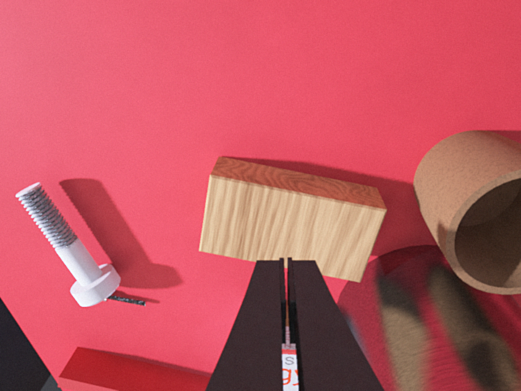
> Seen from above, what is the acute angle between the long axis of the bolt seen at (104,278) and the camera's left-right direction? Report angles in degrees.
Roughly 67 degrees.
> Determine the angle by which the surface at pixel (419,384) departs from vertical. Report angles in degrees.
Roughly 0 degrees.
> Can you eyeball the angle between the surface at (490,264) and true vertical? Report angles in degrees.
Roughly 1 degree.
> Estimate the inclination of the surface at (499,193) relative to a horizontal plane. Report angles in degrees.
Roughly 0 degrees.
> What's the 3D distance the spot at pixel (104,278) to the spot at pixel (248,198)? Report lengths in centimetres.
Roughly 8.9 cm.
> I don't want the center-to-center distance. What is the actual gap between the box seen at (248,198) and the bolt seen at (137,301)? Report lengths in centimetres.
Roughly 6.0 cm.
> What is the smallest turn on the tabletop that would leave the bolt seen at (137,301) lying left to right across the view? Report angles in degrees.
Roughly 11 degrees.
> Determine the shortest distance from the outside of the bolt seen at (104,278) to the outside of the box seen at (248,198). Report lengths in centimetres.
Roughly 5.4 cm.
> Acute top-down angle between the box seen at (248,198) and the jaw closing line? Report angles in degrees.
Roughly 12 degrees.
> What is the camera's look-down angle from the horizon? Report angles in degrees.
Roughly 64 degrees.
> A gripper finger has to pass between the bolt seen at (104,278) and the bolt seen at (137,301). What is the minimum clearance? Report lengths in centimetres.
Roughly 0.5 cm.
